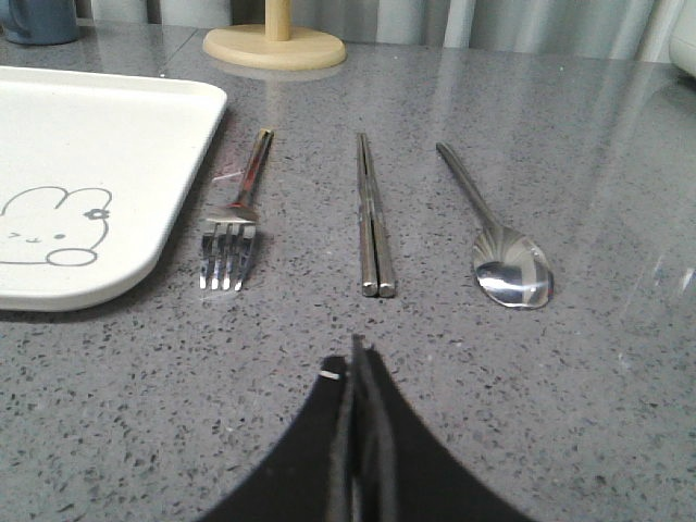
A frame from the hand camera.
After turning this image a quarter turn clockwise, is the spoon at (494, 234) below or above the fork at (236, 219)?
Below.
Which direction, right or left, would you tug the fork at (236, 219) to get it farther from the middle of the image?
Left.
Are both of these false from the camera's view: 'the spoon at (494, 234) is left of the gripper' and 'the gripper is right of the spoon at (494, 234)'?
Yes.
